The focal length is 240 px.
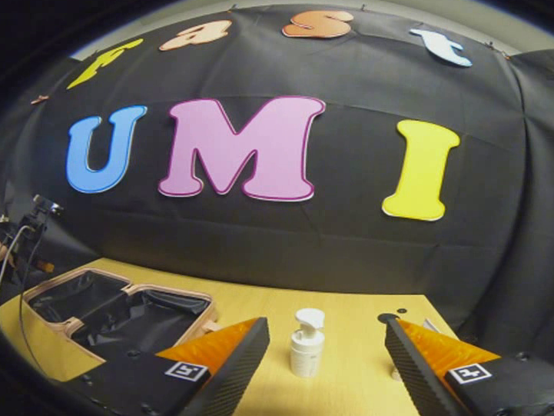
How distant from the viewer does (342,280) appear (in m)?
0.549

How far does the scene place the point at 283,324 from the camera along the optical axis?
43.4 centimetres

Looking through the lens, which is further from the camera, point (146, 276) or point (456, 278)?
point (146, 276)

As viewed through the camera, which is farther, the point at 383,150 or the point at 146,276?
the point at 146,276

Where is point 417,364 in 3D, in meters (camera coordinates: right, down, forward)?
(0.057, 0.074, 0.062)

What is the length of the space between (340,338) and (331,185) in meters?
0.361

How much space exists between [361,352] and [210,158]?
1.829ft

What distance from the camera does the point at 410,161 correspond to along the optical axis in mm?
444

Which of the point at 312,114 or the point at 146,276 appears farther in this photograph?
the point at 146,276

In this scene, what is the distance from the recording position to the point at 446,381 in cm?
4.3

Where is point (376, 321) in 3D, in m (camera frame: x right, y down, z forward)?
(0.214, 0.284, 0.425)

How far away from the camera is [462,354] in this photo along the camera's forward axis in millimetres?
57

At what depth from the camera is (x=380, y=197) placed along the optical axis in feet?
1.565

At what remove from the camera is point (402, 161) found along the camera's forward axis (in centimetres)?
44.8

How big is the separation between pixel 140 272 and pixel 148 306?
24.0cm

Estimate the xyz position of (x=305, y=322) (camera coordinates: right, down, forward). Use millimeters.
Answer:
(29, 153, 245)

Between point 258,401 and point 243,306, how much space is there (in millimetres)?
296

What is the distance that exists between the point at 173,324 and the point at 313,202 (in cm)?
43.1

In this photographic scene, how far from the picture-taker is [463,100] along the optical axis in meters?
0.374

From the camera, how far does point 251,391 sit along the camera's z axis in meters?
0.233

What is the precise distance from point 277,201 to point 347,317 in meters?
0.338
